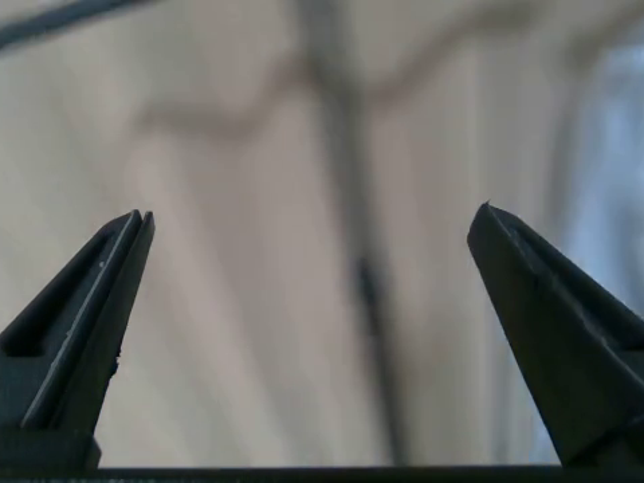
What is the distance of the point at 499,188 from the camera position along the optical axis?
564mm

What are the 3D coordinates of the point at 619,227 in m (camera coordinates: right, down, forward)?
(0.334, -0.016, 0.529)

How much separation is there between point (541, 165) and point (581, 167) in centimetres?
4.2

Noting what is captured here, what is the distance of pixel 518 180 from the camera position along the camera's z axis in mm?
561

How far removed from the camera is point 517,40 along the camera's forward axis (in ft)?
1.536

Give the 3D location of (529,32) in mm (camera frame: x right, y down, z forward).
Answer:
(209, -213, 466)

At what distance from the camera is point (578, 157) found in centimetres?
53.8

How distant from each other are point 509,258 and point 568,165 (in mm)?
494

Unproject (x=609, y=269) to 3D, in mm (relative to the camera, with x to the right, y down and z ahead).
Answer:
(343, 33, 560)

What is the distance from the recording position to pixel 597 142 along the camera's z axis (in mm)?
513

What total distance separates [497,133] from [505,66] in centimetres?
7.4

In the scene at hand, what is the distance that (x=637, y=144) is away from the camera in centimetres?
48.1

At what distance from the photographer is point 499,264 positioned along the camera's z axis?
0.136m

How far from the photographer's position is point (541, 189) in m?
0.583

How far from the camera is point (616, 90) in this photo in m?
0.479
